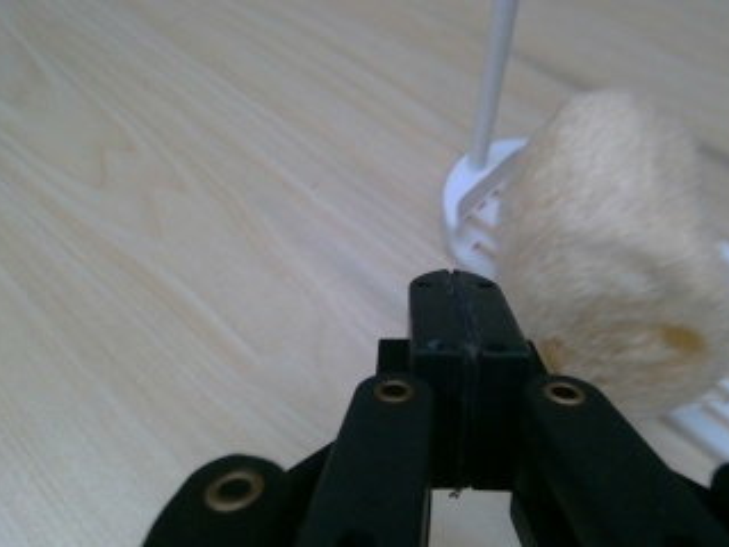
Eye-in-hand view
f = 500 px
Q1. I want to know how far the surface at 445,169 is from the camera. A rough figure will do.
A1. 8in

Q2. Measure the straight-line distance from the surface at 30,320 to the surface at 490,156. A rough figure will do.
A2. 7in

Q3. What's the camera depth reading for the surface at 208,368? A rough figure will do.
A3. 7in

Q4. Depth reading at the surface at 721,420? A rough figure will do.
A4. 6in

